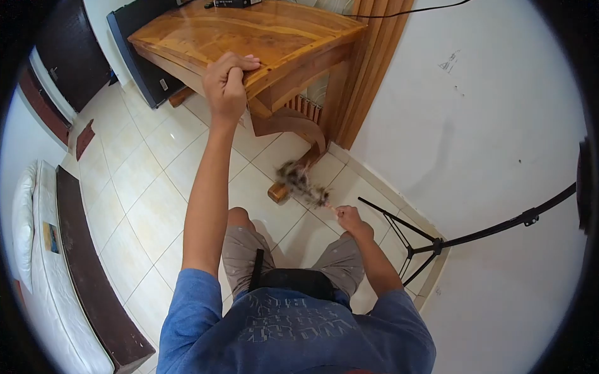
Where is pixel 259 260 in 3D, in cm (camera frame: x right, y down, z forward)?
(-12.8, 23.6, 58.2)

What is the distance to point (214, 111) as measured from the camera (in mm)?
257

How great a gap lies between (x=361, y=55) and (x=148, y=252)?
1334 mm

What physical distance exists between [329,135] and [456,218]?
78.0 centimetres

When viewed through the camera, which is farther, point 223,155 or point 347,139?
point 347,139

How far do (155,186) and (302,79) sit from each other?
1.033 metres

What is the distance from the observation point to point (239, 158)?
1021 mm

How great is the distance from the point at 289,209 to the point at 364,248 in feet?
1.587

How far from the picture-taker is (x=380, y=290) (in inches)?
16.89

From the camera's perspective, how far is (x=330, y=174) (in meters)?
1.025

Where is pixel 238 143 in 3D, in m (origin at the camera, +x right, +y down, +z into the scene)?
(-0.343, -0.246, 1.034)

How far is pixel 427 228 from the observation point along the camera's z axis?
0.895 m

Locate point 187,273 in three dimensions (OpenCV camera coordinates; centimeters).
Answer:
(-17.9, 13.8, 25.0)

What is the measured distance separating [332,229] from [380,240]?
0.278 meters

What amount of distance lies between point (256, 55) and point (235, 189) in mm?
777

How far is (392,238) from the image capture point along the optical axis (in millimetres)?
919

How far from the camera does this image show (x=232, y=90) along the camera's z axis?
0.755 feet

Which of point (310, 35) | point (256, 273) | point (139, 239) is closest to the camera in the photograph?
point (310, 35)

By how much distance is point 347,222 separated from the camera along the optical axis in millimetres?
606

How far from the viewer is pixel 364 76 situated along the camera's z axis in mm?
568

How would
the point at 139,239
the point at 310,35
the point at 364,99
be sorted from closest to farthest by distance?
the point at 310,35 → the point at 364,99 → the point at 139,239

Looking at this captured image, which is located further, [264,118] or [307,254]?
[307,254]

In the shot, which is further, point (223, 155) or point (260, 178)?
point (260, 178)
